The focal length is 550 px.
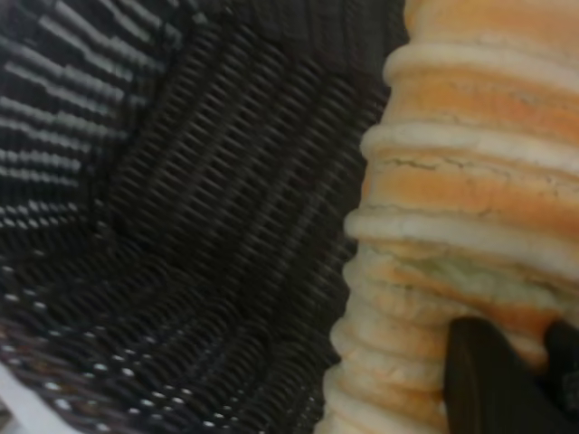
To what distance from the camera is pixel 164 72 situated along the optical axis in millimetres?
304

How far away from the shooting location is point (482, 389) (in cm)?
9.5

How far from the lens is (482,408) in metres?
0.09

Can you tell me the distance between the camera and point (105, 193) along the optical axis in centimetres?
30.4

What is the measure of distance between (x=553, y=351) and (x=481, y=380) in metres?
0.03

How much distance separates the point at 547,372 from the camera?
0.381ft

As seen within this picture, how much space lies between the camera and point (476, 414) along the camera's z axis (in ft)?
0.29

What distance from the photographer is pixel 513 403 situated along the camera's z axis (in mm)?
90

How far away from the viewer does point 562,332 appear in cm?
11.5

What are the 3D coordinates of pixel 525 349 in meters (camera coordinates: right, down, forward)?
(0.052, 0.027, 0.119)

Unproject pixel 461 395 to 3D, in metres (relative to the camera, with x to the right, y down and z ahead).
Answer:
(0.035, 0.034, 0.108)

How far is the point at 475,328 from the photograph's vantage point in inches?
4.53

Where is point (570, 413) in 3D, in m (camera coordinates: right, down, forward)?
(0.054, 0.036, 0.104)
